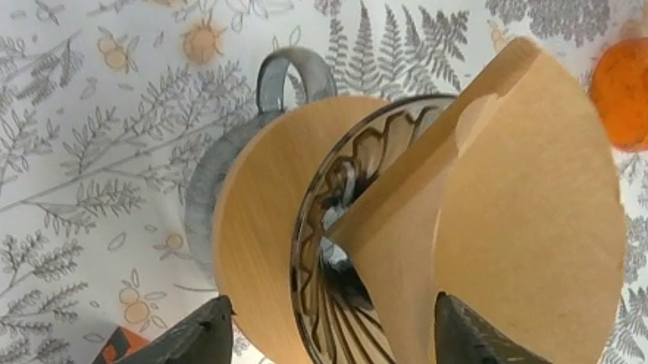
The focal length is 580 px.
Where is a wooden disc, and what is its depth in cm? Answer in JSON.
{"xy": [266, 182], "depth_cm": 21.7}
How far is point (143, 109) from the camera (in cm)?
29.7
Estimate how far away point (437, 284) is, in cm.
15.0
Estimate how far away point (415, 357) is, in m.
0.157
